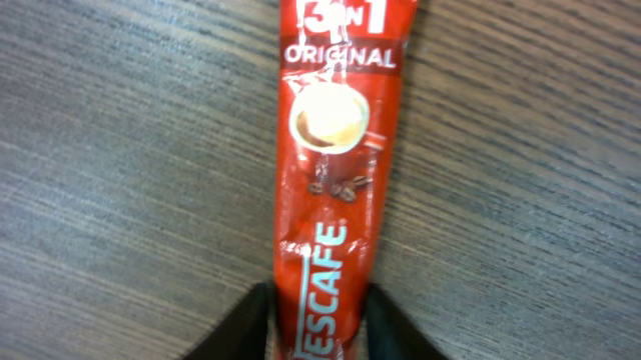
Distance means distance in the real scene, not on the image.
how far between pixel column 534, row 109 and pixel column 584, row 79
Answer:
1.3 cm
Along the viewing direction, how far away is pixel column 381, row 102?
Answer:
7.2 cm
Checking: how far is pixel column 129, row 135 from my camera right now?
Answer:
9.2 cm
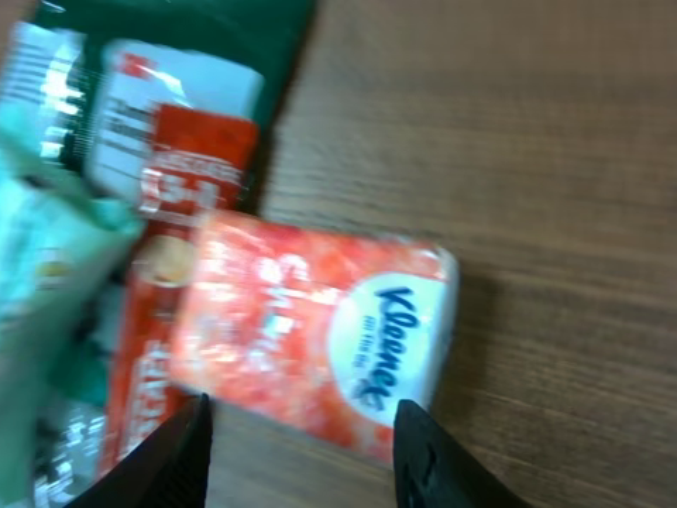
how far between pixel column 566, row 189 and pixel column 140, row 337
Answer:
13.3 cm
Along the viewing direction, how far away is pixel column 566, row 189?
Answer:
12.7 cm
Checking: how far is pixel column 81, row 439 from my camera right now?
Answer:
15.7 cm
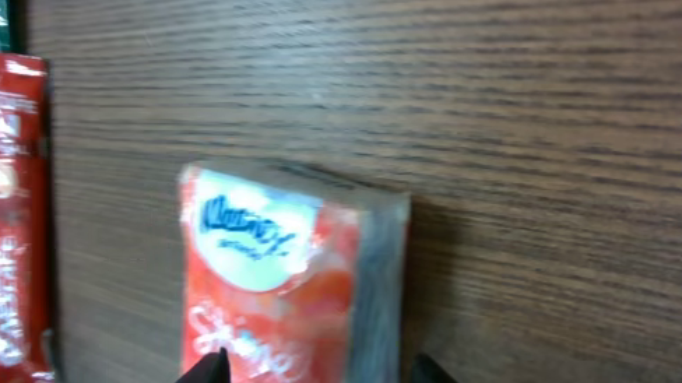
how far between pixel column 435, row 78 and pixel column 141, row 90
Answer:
10.1 cm
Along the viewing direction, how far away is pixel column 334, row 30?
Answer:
11.5 cm
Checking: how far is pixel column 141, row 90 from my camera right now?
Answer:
15.2 cm
